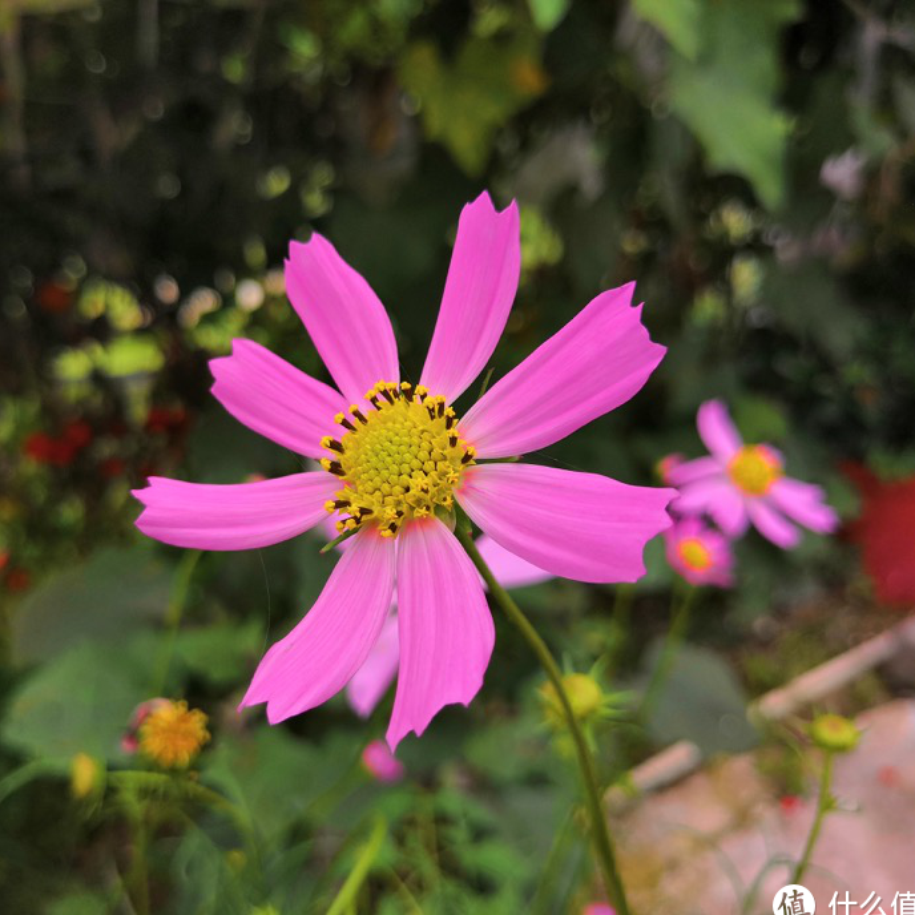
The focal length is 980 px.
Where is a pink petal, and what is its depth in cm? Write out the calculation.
Location: (436, 628)
Endpoints: (420, 734), (442, 524)
Span in the image = sqrt((442 - 420)^2 + (734 - 524)^2) = 211 px
Actual span: about 2.5 cm
Distance from the camera = focal length * actual span / span in the image = 980 * 2.5 / 211 = 11.6 cm
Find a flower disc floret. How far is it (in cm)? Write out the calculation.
Location: (395, 459)
Endpoints: (343, 532), (439, 396)
Span in the image = sqrt((439 - 343)^2 + (532 - 396)^2) = 166 px
Actual span: about 2.1 cm
Distance from the camera = focal length * actual span / span in the image = 980 * 2.1 / 166 = 12.4 cm
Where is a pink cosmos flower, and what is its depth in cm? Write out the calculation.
Location: (419, 470)
Endpoints: (244, 705), (623, 286)
Span in the image = sqrt((623 - 244)^2 + (705 - 286)^2) = 565 px
Actual span: about 6.8 cm
Distance from the camera = focal length * actual span / span in the image = 980 * 6.8 / 565 = 11.8 cm
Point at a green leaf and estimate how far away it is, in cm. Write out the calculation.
Location: (92, 603)
Endpoints: (13, 639), (168, 569)
Span in the image = sqrt((168 - 13)^2 + (639 - 569)^2) = 170 px
Actual span: about 7.0 cm
Distance from the camera = focal length * actual span / span in the image = 980 * 7.0 / 170 = 40.4 cm
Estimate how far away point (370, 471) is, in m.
0.125
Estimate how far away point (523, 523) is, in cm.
11.4
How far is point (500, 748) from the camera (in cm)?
42.7
